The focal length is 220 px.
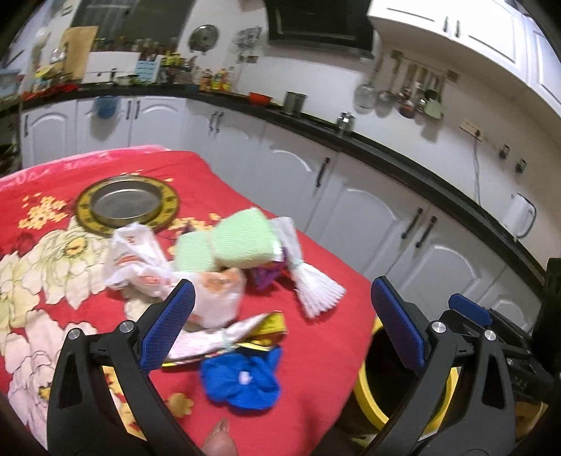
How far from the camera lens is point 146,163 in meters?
0.423

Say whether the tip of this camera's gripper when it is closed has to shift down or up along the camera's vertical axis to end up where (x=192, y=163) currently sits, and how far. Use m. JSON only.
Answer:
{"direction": "up", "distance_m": 0.184}

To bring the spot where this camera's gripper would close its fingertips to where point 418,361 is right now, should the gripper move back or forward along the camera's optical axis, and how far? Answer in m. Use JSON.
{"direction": "back", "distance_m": 0.076}

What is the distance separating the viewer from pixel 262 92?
1.500 meters

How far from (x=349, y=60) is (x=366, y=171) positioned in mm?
945

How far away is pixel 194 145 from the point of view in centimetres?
132.7

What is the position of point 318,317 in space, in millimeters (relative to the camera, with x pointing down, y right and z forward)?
(119, 48, 253)

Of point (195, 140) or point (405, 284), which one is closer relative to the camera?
point (405, 284)

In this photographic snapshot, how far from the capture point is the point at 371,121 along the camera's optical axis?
1113 mm

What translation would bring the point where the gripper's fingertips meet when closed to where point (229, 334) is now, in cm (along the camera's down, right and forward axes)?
(6.0, -4.3, 3.2)

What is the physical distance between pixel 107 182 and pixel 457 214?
0.916 meters

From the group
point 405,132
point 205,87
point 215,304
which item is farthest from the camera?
point 205,87

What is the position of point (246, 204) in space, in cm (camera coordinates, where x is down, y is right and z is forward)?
(-3.8, -6.8, 42.6)

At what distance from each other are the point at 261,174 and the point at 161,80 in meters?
1.407

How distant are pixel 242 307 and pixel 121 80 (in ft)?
6.116

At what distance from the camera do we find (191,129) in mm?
1316

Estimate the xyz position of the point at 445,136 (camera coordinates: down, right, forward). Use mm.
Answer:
(-477, 905, 858)

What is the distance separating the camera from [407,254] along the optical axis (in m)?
0.669

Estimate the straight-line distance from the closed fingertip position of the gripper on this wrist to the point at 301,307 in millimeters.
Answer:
150

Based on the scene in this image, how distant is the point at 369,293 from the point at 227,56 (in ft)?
7.565

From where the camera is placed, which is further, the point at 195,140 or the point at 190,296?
the point at 195,140

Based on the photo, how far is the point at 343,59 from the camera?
107.8 cm

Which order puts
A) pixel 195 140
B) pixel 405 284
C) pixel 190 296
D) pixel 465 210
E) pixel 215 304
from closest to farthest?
pixel 190 296 < pixel 215 304 < pixel 465 210 < pixel 405 284 < pixel 195 140

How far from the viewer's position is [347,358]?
21.2 cm

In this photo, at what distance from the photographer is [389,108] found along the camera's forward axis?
3.341 feet

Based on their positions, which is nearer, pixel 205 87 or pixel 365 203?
pixel 365 203

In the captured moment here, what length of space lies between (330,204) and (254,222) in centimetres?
61.5
